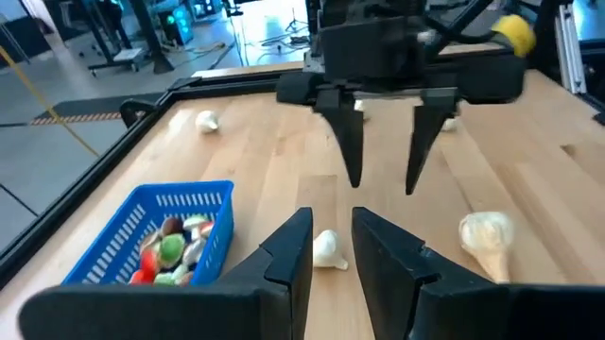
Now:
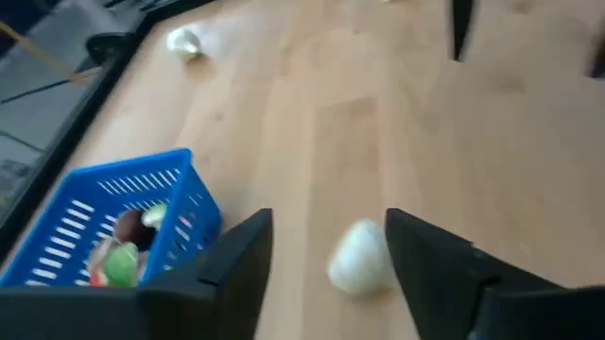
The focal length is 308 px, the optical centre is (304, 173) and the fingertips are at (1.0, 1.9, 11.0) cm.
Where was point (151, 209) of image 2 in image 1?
[189, 218]
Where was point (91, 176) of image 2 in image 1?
[154, 191]
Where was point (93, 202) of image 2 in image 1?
[147, 209]
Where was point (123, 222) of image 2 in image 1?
[169, 223]
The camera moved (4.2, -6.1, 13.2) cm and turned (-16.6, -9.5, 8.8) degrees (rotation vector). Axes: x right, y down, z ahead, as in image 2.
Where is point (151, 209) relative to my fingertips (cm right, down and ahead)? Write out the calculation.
In image 1: (189, 218)
Lens distortion: small
Corrected for the turn = (189, 218) rotated by (16.6, 9.5, -8.8) degrees = (246, 141)
Disparity in x = 246 - 151 = 95 px
Pixels from centre = 246 - 304 = -58 px
Depth = (focal length × move right - pixels from centre × move ahead) / disparity = (308 × 4.2 - (-58) × 13.2) / 95 = (1293.6 - (-765.6)) / 95 = 2059.2 / 95 = 21.7 cm
Right of the camera = (x - centre x) × depth / focal length = (151 - 304) × 21.7 / 308 = -10.8 cm
Down from the camera = (y - centre y) × depth / focal length = (209 - 173) × 21.7 / 308 = 2.5 cm
From the fingertips = (right, down, depth) - fingertips = (-10.8, 2.5, 21.7) - (1.0, 1.9, 11.0) = (-11.8, 0.6, 10.7) cm
Between the fingers? no
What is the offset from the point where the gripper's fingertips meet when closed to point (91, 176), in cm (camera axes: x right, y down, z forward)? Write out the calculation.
In image 1: (154, 191)
Lens distortion: small
Corrected for the turn = (154, 191) rotated by (16.6, 9.5, -8.8) degrees = (209, 121)
Disparity in x = 209 - 91 = 118 px
Pixels from centre = 209 - 304 = -95 px
Depth = (focal length × move right - pixels from centre × move ahead) / disparity = (308 × 4.2 - (-95) × 13.2) / 118 = (1293.6 - (-1254)) / 118 = 2547.6 / 118 = 21.6 cm
Right of the camera ≈ -15.2 cm
Down from the camera ≈ 0.2 cm
From the fingertips = (right, down, depth) - fingertips = (-15.2, 0.2, 21.6) - (1.0, 1.9, 11.0) = (-16.2, -1.7, 10.6) cm
Between the fingers? no
